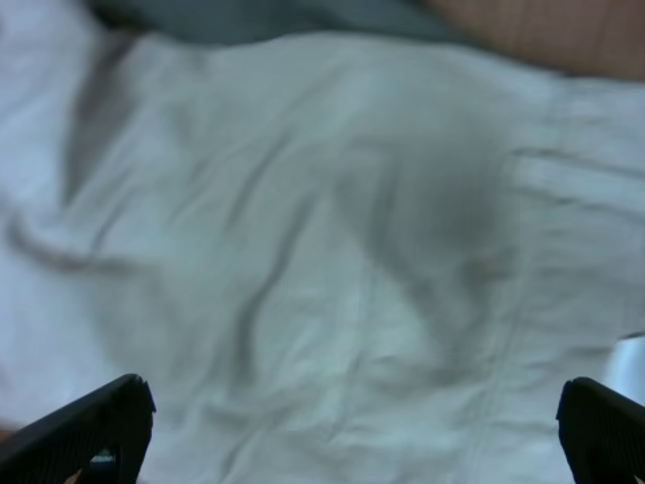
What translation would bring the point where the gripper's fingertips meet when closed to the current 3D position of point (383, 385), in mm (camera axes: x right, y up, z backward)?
(22, -34, -111)

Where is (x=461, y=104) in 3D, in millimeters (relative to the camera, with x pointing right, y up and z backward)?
(63, 62, -191)

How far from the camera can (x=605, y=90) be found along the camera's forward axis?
17.6 centimetres

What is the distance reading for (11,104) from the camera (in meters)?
0.257

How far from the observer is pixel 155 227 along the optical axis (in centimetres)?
24.1

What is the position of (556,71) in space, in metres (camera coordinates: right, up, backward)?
(0.105, 0.076, -0.187)

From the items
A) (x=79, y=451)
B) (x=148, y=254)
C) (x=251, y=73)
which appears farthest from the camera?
(x=148, y=254)

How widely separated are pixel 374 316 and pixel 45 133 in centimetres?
20.9

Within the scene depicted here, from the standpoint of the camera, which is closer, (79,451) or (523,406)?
(79,451)

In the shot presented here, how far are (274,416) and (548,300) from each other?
15.0 centimetres

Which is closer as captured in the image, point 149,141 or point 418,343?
point 418,343

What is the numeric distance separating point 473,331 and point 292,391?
0.319 ft

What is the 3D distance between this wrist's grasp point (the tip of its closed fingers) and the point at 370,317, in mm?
108

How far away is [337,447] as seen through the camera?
0.221 m

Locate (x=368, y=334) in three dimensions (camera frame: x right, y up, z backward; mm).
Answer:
(22, -43, -203)

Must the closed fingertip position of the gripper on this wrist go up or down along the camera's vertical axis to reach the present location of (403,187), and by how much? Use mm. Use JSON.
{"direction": "up", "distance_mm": 59}

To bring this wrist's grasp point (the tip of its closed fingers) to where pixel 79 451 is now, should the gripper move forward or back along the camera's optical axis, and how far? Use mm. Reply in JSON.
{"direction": "back", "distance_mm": 20}

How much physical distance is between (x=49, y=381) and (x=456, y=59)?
30.4 centimetres

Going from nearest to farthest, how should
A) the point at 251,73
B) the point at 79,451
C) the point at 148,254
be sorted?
the point at 79,451, the point at 251,73, the point at 148,254

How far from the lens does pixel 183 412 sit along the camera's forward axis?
0.848ft

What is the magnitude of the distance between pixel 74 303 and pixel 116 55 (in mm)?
147

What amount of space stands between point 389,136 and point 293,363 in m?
0.121

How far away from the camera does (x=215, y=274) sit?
0.231 meters

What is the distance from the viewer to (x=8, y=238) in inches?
10.91

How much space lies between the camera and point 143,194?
241 mm

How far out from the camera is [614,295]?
0.182 m

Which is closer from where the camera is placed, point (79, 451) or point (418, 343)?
point (79, 451)
